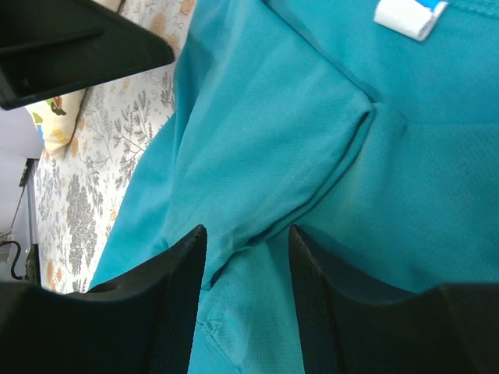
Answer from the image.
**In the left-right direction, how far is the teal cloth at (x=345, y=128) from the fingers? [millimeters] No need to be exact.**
Approximately 41 mm right.

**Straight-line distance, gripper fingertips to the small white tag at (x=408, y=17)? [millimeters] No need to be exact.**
About 111 mm.

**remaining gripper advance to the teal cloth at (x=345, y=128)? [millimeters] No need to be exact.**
Close to 21 mm.

